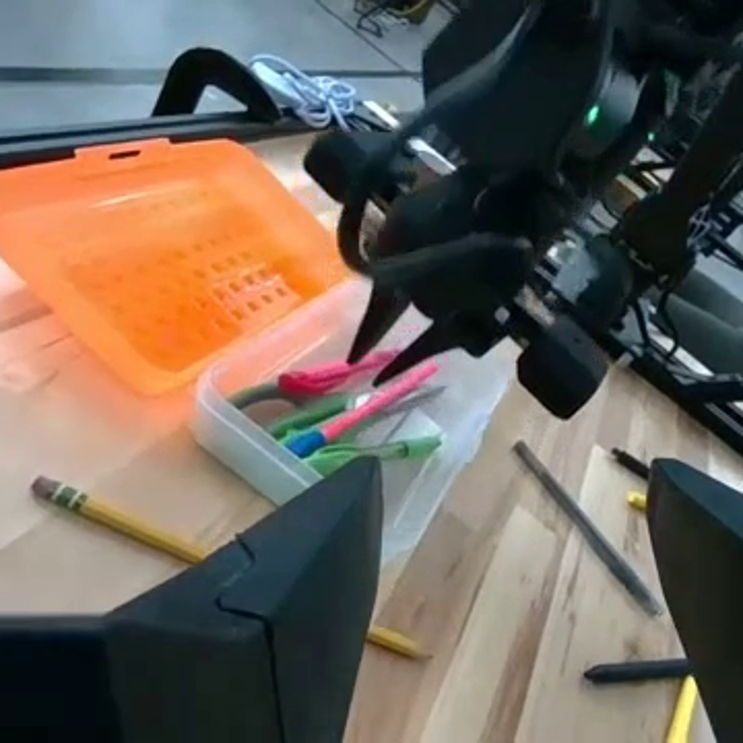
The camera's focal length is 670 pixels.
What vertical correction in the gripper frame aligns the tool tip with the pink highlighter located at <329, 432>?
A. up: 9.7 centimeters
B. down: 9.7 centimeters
B. down: 9.7 centimeters
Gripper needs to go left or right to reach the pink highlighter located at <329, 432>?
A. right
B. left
B. left
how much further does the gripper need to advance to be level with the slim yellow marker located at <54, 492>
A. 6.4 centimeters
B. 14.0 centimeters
B. 14.0 centimeters
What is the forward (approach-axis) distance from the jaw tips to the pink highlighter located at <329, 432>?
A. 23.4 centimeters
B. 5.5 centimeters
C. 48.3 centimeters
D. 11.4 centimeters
A. 23.4 centimeters
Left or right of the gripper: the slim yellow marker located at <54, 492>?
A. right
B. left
B. left
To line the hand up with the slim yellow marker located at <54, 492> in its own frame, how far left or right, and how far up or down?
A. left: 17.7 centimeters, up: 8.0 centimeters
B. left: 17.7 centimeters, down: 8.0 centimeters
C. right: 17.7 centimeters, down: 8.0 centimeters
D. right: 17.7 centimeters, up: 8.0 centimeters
B. left: 17.7 centimeters, down: 8.0 centimeters
